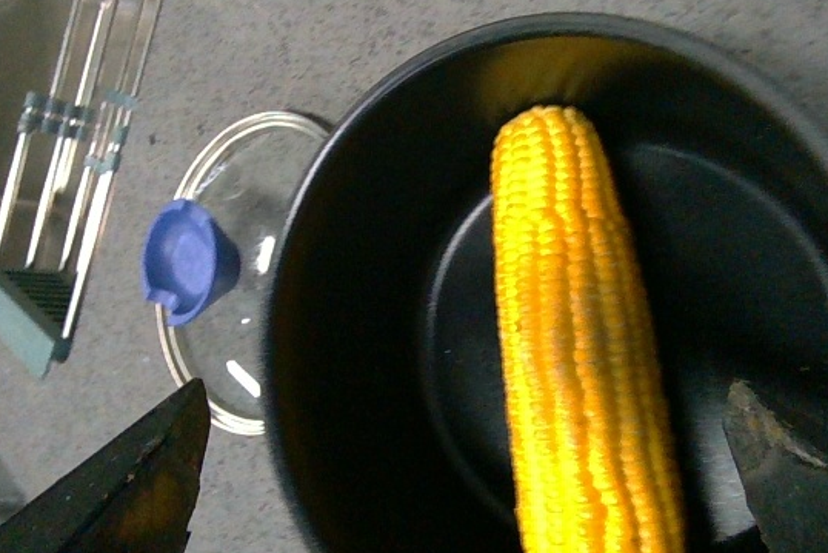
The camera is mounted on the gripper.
gripper pushed 40 mm where it points... still short of the corn located at (577, 358)? Answer in JSON.

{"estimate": true}

Must the jaws be moved left so they line up with the corn located at (577, 358)? Answer in JSON.

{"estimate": false}

